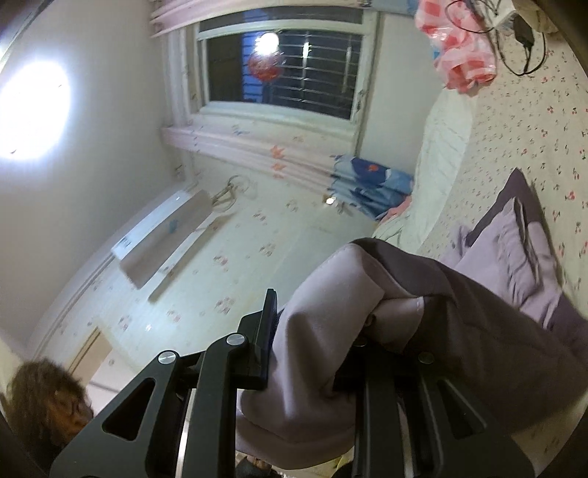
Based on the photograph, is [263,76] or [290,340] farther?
[263,76]

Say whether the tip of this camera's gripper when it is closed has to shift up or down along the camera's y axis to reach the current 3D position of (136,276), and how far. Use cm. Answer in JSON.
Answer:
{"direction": "down", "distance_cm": 24.3}

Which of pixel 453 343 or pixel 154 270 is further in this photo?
pixel 154 270

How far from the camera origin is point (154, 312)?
1.41 meters

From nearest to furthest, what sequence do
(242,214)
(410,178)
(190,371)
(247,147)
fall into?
(190,371), (410,178), (247,147), (242,214)

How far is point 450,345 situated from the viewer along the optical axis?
0.242 ft

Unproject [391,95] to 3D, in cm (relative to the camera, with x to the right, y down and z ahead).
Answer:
(50.6, -74.5, 91.6)

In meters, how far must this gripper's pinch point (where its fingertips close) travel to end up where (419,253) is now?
0.86

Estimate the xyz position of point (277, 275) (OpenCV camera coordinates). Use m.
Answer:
(-0.113, 0.260, 1.656)

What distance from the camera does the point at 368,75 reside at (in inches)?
36.08

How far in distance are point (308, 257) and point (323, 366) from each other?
168.0cm

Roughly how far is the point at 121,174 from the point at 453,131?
235.3 centimetres

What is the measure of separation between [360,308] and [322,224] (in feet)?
6.08

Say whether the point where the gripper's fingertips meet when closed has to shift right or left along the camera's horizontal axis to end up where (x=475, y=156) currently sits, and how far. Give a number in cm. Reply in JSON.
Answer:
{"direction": "right", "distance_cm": 52.1}

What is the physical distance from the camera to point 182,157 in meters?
2.03

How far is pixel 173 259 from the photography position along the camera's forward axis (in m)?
1.71

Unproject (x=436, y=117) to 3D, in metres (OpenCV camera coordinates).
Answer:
(0.649, -0.554, 0.762)

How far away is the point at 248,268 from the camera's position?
5.568 ft

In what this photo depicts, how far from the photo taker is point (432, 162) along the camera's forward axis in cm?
77.7

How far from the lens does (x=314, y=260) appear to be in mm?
1724

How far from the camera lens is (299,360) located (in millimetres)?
69

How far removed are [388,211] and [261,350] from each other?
4.446 feet

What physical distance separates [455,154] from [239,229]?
1697 mm

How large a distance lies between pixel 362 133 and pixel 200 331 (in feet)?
5.30

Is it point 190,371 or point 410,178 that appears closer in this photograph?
point 190,371

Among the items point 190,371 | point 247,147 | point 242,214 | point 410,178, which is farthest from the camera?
point 242,214

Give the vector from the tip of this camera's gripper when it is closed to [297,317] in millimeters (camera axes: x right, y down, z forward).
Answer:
(1, -9, -51)
